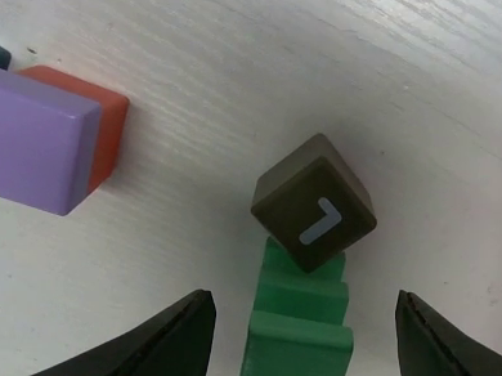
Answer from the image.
right of the claw: the lilac block at pixel (26,133)? True or false? -> false
How far ahead of your fingertips is the lilac block at pixel (26,133), counting only the way the gripper faces? Reply in plain English. -> The lilac block at pixel (26,133): 2.0 centimeters.
